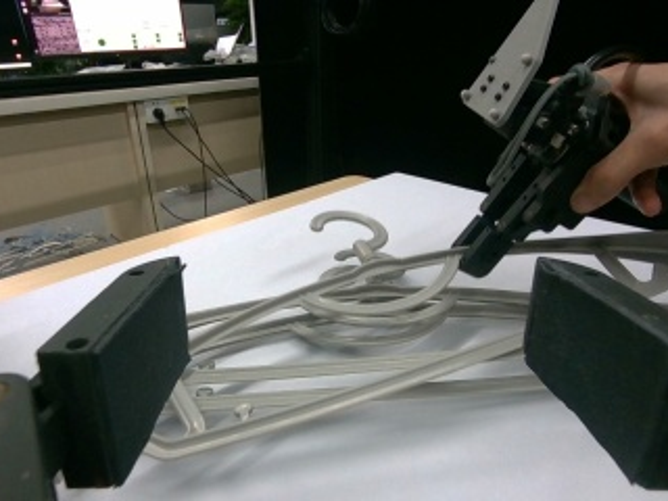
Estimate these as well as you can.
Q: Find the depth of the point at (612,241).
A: 306mm
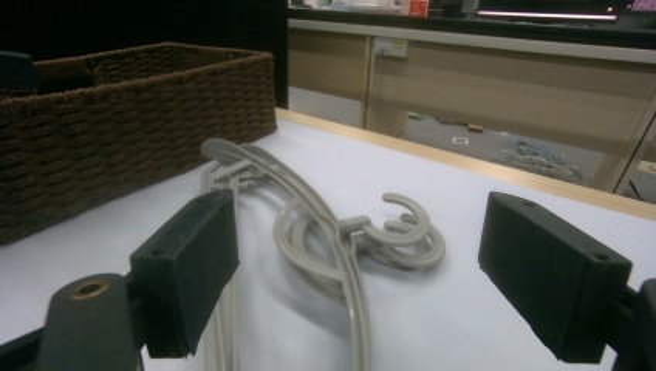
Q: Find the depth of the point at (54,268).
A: 276mm
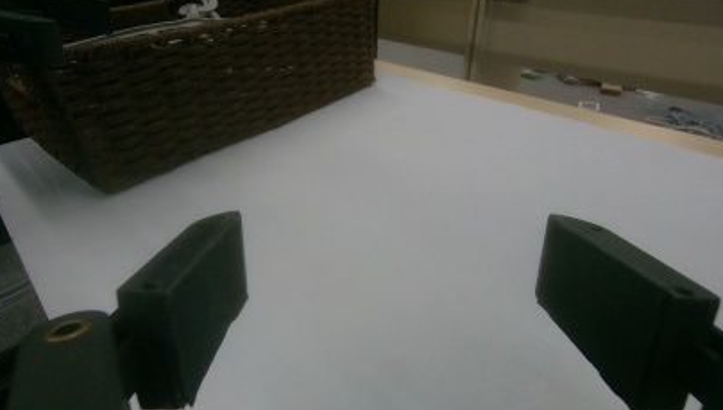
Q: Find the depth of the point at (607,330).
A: 78mm
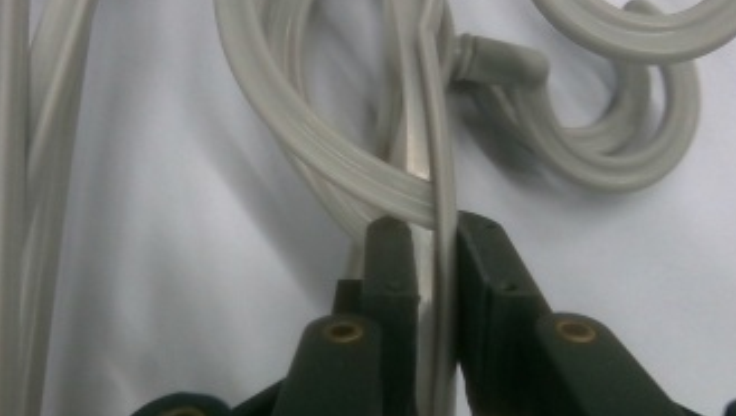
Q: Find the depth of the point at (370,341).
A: 67mm
